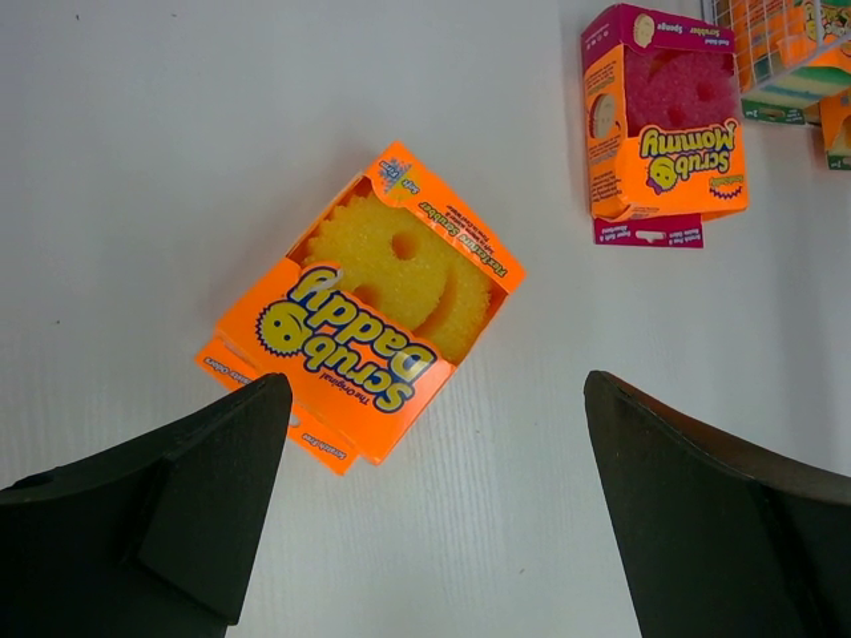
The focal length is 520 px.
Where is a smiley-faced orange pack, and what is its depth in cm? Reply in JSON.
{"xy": [386, 293], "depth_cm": 26.6}
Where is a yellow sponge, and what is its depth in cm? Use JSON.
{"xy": [403, 271], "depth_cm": 27.0}
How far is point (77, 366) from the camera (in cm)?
24.9
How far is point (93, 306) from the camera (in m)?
0.253
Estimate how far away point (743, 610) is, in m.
0.074
